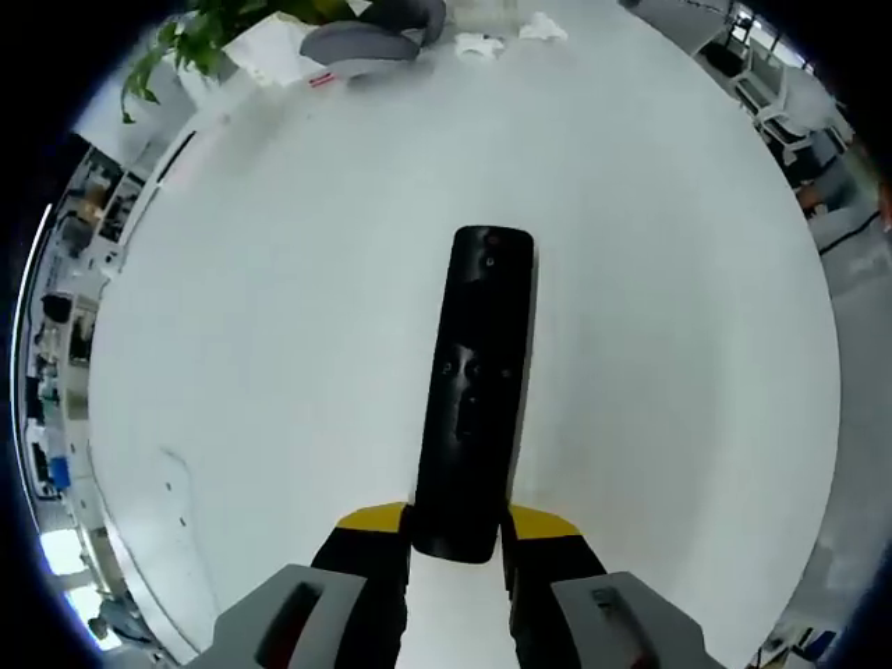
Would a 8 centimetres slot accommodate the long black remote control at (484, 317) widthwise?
yes
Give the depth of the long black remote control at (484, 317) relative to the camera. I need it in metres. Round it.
0.11 metres
